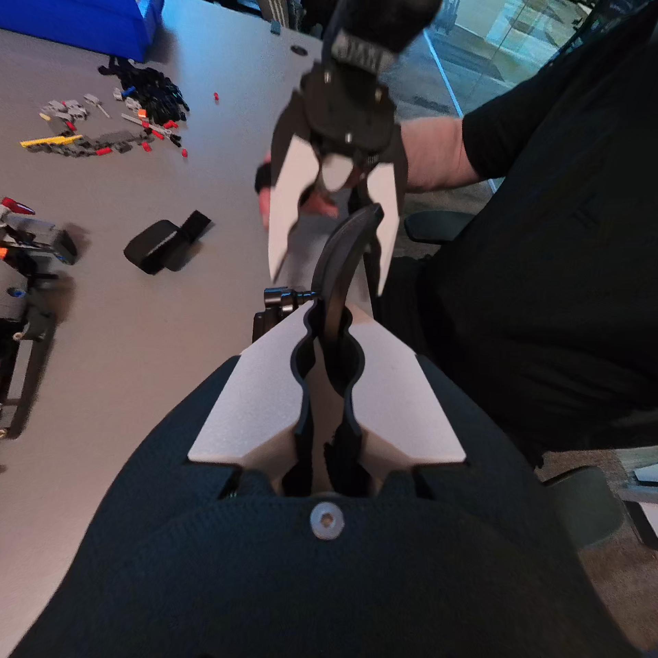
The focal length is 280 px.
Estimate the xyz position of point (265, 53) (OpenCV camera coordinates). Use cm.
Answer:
(-11.8, -50.9, 51.0)

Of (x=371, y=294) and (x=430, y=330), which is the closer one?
(x=430, y=330)

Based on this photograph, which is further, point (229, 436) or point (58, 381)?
point (58, 381)

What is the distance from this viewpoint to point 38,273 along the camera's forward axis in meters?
0.246

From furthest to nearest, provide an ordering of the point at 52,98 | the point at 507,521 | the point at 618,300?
the point at 52,98
the point at 618,300
the point at 507,521

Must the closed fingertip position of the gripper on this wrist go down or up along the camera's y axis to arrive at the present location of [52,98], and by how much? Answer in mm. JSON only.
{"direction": "up", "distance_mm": 266}

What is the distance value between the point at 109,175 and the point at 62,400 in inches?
10.01

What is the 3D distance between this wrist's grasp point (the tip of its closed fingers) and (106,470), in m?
0.216

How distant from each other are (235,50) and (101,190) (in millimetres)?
394

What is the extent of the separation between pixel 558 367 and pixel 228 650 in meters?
0.413

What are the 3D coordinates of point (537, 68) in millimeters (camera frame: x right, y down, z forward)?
(2521, -3142, 3332)

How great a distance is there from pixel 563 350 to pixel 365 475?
0.272 metres

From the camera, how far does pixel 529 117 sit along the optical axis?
35.7 centimetres

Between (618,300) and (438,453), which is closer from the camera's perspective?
(438,453)

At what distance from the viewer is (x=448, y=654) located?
0.036 meters

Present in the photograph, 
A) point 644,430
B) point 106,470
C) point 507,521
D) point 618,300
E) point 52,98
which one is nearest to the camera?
point 507,521

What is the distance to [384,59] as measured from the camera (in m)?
0.183

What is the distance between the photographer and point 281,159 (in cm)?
20.0

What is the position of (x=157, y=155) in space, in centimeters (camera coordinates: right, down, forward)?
(-21.5, -21.8, 34.6)

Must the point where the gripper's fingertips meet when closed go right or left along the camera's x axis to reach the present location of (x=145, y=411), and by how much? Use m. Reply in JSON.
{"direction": "left", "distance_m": 0.154}

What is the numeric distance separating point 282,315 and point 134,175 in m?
0.311

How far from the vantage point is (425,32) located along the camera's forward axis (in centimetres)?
294.2

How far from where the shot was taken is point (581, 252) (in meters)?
0.285

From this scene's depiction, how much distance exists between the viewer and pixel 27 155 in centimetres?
29.8

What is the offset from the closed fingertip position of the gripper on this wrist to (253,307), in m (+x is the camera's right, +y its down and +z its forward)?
(-0.081, -0.008, 0.145)

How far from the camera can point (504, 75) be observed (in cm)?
303.3

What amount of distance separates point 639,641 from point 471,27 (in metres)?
5.260
